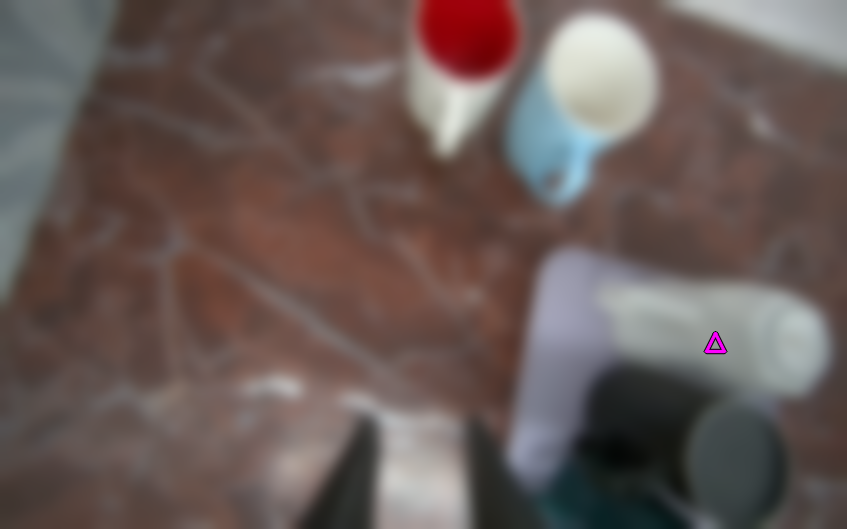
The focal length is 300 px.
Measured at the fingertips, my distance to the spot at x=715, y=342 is 227 mm.
